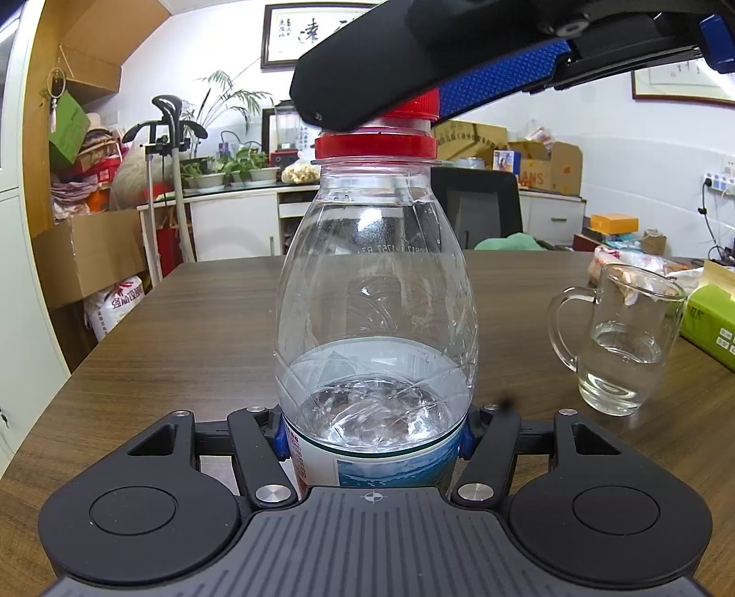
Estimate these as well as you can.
> Which is the far one, the point at x=263, y=208 or the point at x=290, y=348? Use a full sentence.
Of the point at x=263, y=208 and the point at x=290, y=348, the one sitting further away is the point at x=263, y=208.
> distance from camera to the point at x=493, y=113 in inches? Use a full sentence.
From the viewpoint of this photo, the point at x=493, y=113 is 70.7 inches away.
> What distance separates the point at x=346, y=173 from the camera in inches? Use a full sentence.
The picture puts the point at x=346, y=173 at a depth of 3.0 inches.
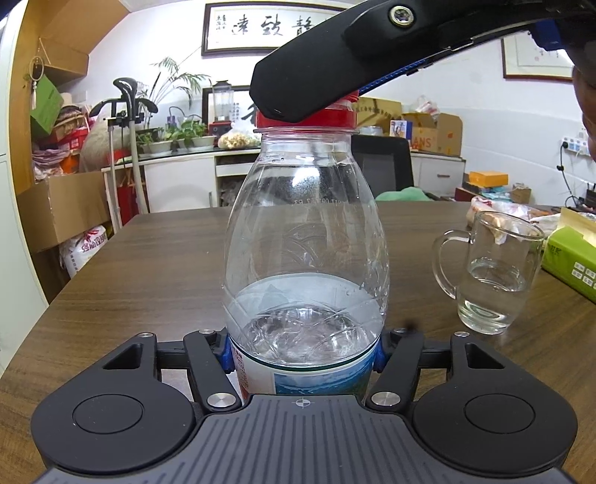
> Which is the far one, the point at x=88, y=126 or the point at x=493, y=259? Use a full sentence.
Of the point at x=88, y=126 and the point at x=493, y=259, the one sitting further away is the point at x=88, y=126.
> distance from camera to the point at x=456, y=264 in inches? Use a full sentence.
From the viewpoint of this photo, the point at x=456, y=264 is 12.5 inches away.
> What distance separates the point at x=100, y=175 from the camera in inches? Use a full sentence.
The picture puts the point at x=100, y=175 at a depth of 47.2 inches.
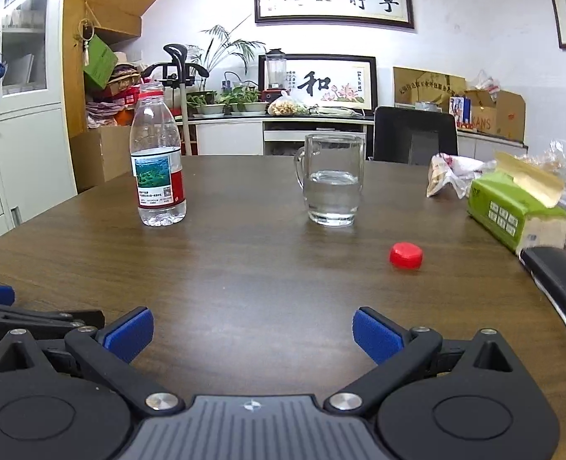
> Which is the far one, the point at x=27, y=192 or the point at x=471, y=71? Use a full sentence.
Of the point at x=27, y=192 and the point at x=471, y=71, the one sitting further away is the point at x=471, y=71.
> distance from camera to the point at x=88, y=155 in inches? Use a full sentence.
From the viewpoint of this photo, the point at x=88, y=155 is 54.7 inches away.
> What distance separates the point at x=111, y=17 from the camera in inches? Use a full sentence.
The picture puts the point at x=111, y=17 at a depth of 63.3 inches.
